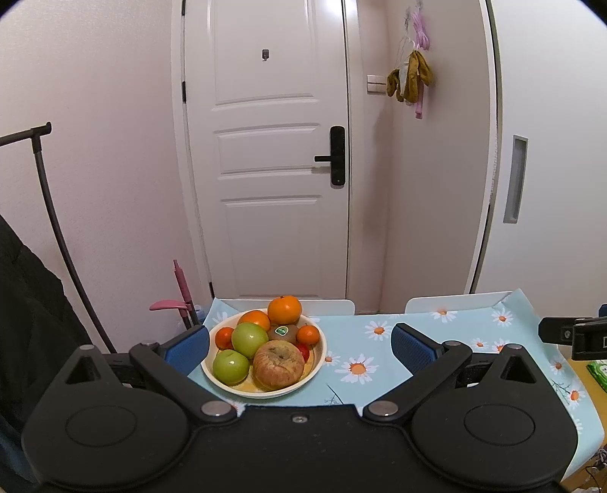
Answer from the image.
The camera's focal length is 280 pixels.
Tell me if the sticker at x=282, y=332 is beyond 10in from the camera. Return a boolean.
true

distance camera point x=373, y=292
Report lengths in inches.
The distance from the camera to point x=373, y=292 is 61.1in.

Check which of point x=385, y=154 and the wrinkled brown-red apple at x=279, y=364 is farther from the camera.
From the camera's viewpoint, the farther of point x=385, y=154 and the wrinkled brown-red apple at x=279, y=364 is point x=385, y=154.

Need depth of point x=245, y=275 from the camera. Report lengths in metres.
Point x=245, y=275 lies at roughly 1.535m from the camera.

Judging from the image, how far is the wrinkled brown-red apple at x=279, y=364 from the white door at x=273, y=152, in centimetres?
The estimated distance from the white door at x=273, y=152 to the wrinkled brown-red apple at x=279, y=364 is 109.5cm.

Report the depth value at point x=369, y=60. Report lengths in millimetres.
Along the camera's viewing axis, point x=369, y=60 is 1014mm out.

